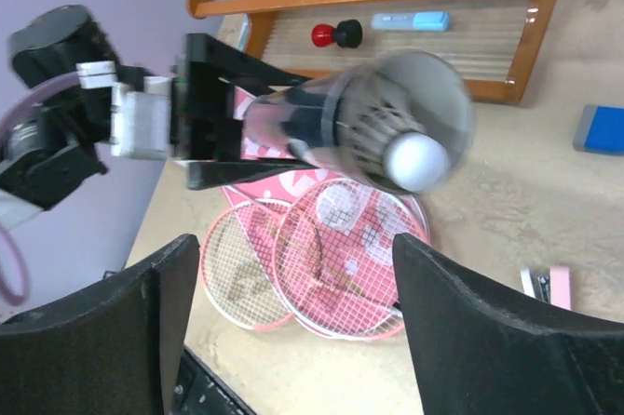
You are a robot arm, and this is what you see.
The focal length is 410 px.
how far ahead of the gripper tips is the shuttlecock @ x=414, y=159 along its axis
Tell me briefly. Looking down the gripper's axis, the fingertips are behind the shuttlecock @ x=414, y=159 by 1.6 inches.
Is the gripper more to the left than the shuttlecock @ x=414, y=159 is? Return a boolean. true
